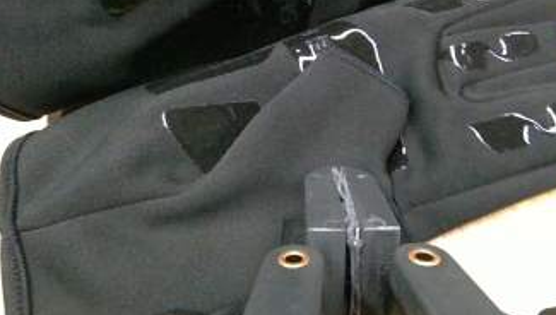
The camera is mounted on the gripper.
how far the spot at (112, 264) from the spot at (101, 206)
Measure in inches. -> 0.8 in
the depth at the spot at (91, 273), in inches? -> 4.3 in
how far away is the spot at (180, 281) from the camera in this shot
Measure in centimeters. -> 10.6 cm
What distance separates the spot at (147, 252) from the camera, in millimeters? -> 111 mm
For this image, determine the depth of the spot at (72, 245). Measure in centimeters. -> 11.2 cm
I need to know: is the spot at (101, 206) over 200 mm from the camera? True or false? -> false
